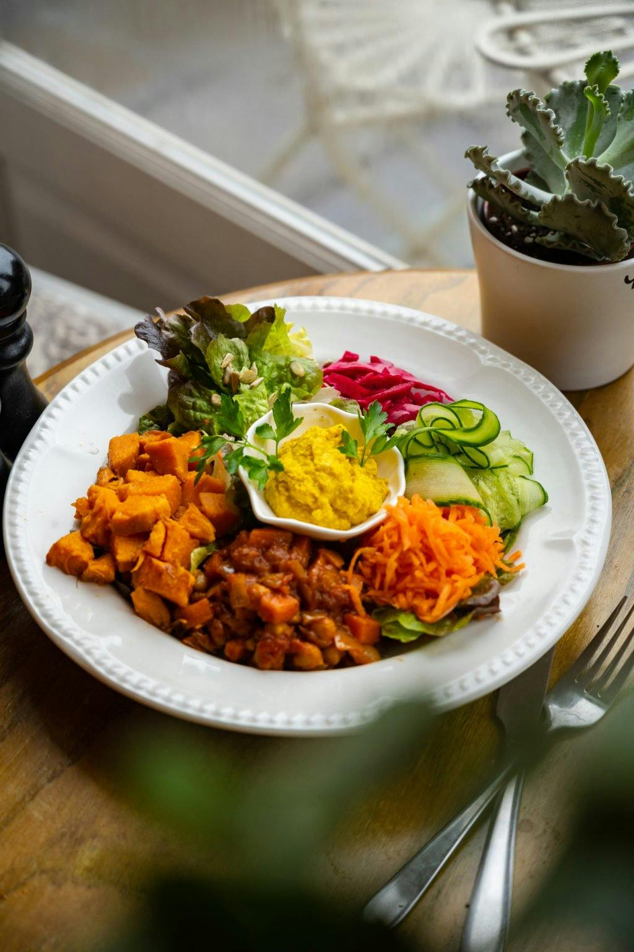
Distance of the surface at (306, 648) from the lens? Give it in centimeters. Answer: The surface at (306, 648) sits about 54.4 centimeters away.
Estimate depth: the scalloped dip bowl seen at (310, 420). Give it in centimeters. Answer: It's roughly 63.4 centimeters from the lens.
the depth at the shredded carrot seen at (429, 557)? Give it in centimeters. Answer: It's roughly 56.1 centimeters from the lens.
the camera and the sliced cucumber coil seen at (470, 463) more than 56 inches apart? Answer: No.
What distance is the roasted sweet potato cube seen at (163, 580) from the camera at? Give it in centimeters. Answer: I'd say 55.9 centimeters.
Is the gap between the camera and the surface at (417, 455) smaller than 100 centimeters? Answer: Yes.
